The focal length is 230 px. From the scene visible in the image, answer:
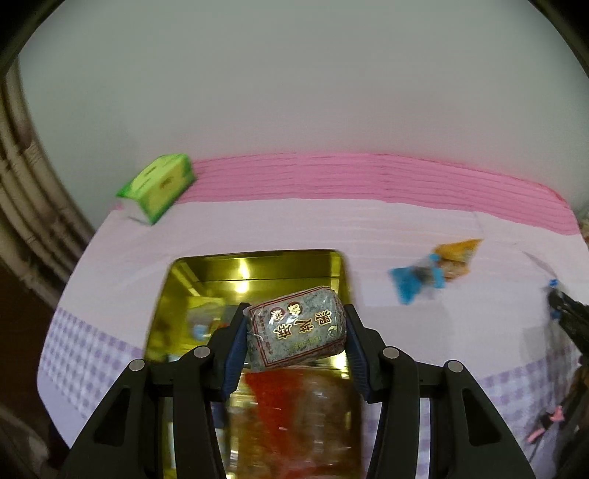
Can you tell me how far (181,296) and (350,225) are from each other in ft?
0.727

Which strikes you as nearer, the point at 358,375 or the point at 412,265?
the point at 358,375

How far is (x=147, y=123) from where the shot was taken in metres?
0.367

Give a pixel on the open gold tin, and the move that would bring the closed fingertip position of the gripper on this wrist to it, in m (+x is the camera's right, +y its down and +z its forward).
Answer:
(254, 266), offset (-0.041, -0.017, 0.094)

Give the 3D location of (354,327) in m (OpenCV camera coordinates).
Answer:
(0.026, 0.034, 0.093)

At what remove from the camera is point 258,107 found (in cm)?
34.7

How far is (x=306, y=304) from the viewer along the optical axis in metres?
0.108

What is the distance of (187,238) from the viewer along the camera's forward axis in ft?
0.983

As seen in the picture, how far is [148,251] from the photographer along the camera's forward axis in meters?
0.290

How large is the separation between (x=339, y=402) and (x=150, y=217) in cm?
36.6

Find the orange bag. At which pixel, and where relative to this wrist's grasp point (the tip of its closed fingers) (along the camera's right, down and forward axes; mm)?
[457, 254], offset (175, -30, 70)

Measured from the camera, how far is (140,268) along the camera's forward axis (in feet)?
0.889

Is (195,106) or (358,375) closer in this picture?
(358,375)

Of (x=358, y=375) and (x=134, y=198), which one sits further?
(x=134, y=198)

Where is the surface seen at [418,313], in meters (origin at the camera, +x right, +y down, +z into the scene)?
(0.129, 0.067, 0.207)

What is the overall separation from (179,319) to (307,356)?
0.542 ft

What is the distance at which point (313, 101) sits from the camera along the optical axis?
33.1 centimetres

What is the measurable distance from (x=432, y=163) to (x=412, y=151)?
50 mm

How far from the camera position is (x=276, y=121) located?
366mm

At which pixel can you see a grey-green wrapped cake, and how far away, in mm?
(296, 329), 101 mm

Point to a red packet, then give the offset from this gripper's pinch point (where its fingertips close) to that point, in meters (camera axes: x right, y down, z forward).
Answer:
(279, 397), offset (-0.012, 0.077, 0.015)

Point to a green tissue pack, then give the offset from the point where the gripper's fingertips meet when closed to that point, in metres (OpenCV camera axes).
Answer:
(158,186), offset (-0.226, -0.139, 0.186)
